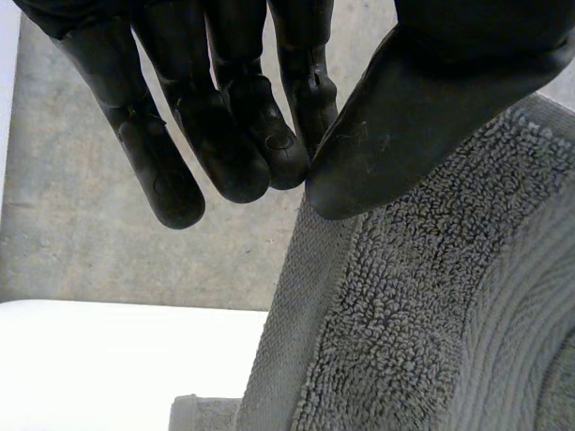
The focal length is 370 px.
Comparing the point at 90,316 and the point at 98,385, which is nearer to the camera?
the point at 98,385

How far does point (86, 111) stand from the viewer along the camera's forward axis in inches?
20.96

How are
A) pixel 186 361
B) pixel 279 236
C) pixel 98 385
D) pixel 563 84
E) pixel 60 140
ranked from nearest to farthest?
pixel 98 385
pixel 186 361
pixel 60 140
pixel 279 236
pixel 563 84

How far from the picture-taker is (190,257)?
0.591 metres

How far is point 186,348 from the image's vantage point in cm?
46.7

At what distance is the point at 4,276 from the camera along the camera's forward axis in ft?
1.711

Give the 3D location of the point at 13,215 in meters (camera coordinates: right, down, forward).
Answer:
(-0.389, -0.001, 0.518)

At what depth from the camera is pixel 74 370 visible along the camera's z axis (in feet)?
1.259

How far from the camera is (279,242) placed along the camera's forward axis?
62.9cm

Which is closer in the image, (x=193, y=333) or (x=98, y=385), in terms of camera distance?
(x=98, y=385)

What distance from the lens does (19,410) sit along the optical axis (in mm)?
316

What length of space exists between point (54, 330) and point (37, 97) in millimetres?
320

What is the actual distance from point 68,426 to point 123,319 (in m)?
0.215

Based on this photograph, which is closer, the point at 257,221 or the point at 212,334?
the point at 212,334

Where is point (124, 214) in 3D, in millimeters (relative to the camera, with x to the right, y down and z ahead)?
(-248, -2, 558)

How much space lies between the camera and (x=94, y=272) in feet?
1.817

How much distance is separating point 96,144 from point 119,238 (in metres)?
0.143

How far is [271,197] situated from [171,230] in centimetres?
17.1

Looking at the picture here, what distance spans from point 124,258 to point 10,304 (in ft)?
0.508

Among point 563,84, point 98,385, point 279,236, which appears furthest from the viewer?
point 563,84

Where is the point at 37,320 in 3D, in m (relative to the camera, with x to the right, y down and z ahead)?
(-0.323, 0.137, 0.471)

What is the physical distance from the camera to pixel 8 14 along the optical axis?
0.470m

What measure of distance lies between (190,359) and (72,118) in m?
0.378
